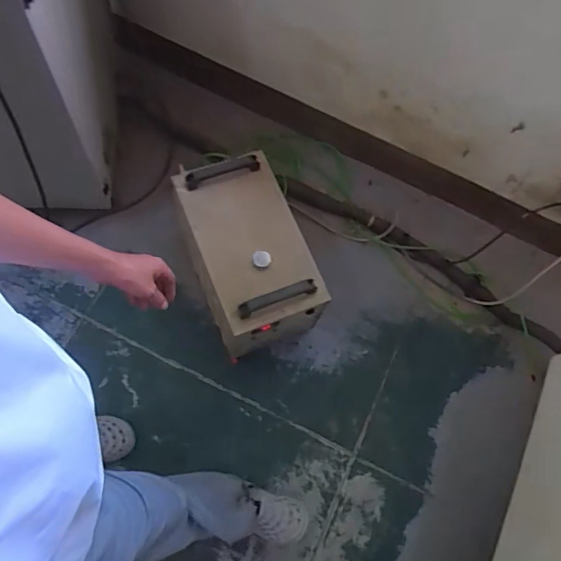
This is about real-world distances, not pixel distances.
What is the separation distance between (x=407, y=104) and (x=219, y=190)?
64.2cm

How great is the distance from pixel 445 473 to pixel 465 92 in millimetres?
1093

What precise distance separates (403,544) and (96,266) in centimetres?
119.3

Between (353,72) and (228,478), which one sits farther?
(353,72)

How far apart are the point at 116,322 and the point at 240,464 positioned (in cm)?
55.6

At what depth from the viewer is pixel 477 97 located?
1.410 metres

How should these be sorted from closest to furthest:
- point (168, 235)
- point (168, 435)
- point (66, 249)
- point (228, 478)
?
point (66, 249), point (228, 478), point (168, 435), point (168, 235)

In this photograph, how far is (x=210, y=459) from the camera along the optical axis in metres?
1.429

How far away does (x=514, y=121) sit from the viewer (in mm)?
1418

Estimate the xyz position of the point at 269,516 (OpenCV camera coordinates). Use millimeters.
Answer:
(-28, 589, 1265)

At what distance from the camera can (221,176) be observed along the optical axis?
138.7 cm

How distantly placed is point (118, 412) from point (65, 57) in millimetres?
939

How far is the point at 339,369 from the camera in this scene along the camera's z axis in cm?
156.3

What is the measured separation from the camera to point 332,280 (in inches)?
64.98

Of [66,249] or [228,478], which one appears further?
[228,478]

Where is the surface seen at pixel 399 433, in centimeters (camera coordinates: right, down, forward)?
(35.7, 45.8, 152.0)

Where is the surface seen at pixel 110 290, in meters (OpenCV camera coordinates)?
(-0.521, 0.032, 1.559)

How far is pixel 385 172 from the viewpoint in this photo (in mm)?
1781

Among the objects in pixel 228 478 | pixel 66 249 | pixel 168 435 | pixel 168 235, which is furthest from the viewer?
pixel 168 235

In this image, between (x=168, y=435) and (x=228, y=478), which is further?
(x=168, y=435)

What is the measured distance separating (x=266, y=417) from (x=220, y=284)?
0.460 metres

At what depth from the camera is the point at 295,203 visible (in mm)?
1735

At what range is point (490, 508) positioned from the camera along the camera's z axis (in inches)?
55.94
